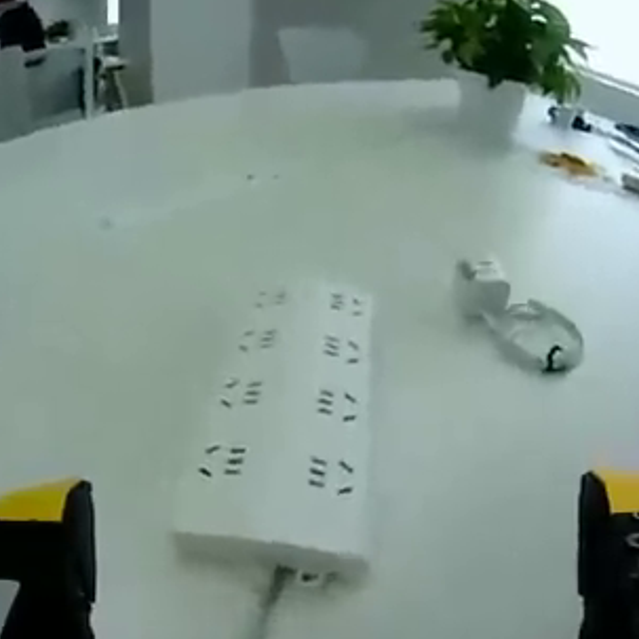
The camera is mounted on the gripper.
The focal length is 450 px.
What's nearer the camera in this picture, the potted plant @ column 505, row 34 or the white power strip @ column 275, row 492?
white power strip
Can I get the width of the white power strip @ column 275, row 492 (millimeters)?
88
